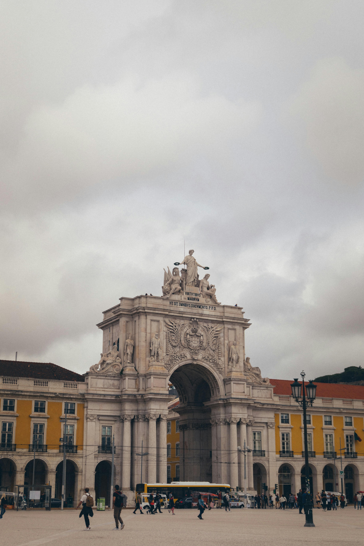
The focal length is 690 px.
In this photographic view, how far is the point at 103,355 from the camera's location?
239 ft

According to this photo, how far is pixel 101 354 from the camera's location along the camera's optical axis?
241 ft

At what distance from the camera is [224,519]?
135 feet

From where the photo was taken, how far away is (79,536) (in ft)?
88.3

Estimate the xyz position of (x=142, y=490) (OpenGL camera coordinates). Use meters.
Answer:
(-3.70, -20.26, -64.19)

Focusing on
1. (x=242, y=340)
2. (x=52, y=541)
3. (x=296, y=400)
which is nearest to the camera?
(x=52, y=541)

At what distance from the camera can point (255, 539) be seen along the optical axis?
25219 millimetres

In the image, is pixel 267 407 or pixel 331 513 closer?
pixel 331 513

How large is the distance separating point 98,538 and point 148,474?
140 ft

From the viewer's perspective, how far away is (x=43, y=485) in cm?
5628

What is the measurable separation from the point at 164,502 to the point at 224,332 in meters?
22.4

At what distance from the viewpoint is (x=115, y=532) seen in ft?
95.3

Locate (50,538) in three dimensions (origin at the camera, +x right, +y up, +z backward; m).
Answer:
(-4.94, -9.93, -25.78)

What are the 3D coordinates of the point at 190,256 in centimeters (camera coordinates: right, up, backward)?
(98, 186, -7838)

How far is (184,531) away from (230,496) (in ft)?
122

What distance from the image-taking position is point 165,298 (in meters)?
74.4

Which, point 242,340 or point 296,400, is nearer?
point 296,400

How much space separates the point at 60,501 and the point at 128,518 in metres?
22.4

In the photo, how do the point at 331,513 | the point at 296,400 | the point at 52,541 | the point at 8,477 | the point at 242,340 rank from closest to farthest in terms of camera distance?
the point at 52,541 → the point at 296,400 → the point at 331,513 → the point at 8,477 → the point at 242,340

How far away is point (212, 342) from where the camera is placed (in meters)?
76.2

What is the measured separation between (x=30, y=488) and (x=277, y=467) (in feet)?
99.7

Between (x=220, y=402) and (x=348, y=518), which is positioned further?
(x=220, y=402)

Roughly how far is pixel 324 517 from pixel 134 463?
27922 mm
